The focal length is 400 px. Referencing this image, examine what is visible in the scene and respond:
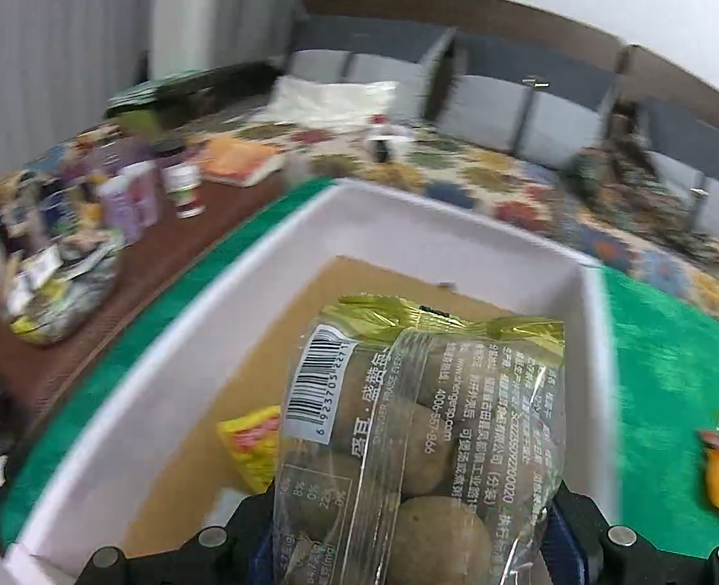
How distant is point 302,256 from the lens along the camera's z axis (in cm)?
40.9

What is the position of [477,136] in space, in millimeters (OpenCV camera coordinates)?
(377, -543, 1230)

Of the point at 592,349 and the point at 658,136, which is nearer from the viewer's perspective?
the point at 592,349

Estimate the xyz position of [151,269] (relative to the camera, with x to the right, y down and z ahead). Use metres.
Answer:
(-0.334, -0.047, 0.572)

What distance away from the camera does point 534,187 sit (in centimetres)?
100.9

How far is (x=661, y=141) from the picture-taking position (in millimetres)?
992

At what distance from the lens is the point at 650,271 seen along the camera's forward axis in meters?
0.751

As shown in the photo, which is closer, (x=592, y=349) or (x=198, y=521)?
(x=198, y=521)

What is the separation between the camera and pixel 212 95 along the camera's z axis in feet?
4.227

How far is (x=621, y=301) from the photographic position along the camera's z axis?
0.501 metres

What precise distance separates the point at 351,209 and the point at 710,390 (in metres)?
0.538

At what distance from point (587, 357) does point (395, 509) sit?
26.6cm

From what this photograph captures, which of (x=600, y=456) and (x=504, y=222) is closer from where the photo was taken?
(x=600, y=456)

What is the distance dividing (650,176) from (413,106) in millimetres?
840

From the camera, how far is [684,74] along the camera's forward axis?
35.80 inches

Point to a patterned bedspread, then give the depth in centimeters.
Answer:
(475, 172), 102.1 centimeters

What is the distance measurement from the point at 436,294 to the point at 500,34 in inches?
49.03

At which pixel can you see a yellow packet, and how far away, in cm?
[251, 445], 27.1 cm

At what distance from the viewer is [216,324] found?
0.290 meters

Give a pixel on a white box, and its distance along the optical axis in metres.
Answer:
[456,224], 0.416 metres
